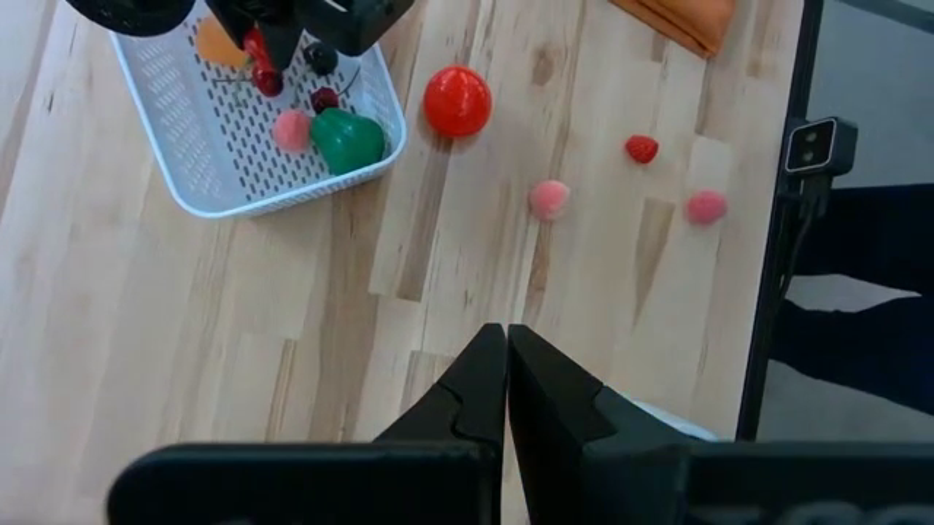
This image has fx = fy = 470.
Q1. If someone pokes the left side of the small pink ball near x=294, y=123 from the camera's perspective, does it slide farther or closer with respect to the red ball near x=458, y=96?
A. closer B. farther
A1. A.

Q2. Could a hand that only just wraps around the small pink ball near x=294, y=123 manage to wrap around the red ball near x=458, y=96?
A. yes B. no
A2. B.

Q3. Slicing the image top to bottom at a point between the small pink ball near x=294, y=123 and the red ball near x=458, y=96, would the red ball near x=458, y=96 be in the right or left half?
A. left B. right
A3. B.

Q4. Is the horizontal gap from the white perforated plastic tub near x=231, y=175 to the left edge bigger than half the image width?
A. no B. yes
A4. A.

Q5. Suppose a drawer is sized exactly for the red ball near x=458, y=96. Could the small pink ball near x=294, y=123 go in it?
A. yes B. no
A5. A.

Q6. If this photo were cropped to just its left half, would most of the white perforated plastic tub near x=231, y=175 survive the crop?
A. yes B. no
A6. A.

